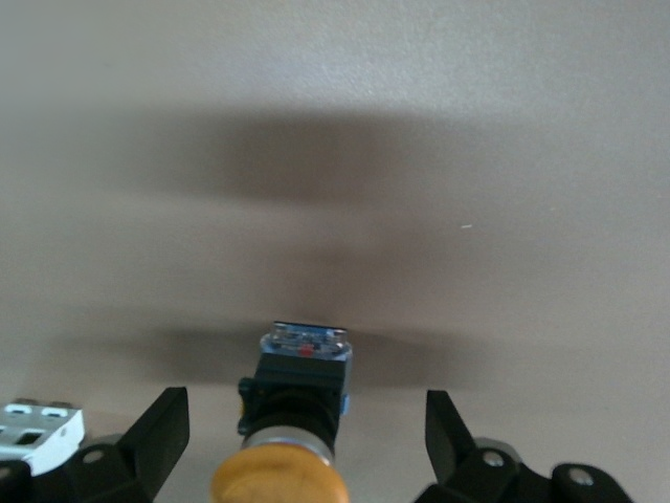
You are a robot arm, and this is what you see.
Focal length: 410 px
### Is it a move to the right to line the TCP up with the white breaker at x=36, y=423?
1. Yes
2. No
2

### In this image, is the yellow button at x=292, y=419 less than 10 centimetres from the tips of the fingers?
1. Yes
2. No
1

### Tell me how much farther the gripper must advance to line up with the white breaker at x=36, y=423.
1.6 centimetres

